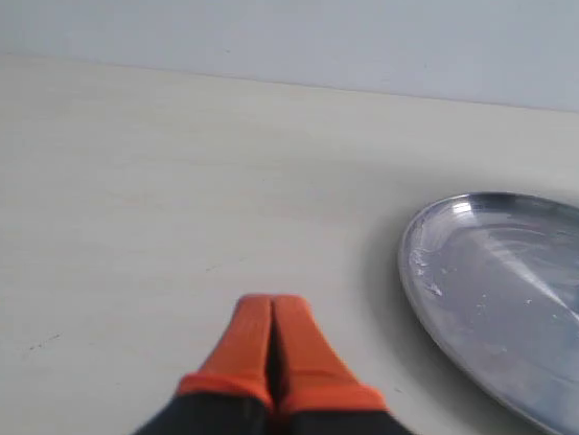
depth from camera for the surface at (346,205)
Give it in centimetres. Maybe 45.4 centimetres.
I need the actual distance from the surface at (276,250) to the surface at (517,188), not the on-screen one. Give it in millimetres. Just about 272 millimetres.
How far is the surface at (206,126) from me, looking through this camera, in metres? I'd estimate 0.538 metres.
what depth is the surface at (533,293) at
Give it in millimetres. Looks like 386 millimetres.
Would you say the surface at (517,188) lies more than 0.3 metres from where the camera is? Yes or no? yes
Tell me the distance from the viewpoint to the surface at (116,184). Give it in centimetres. Somewhere near 43.2 centimetres.
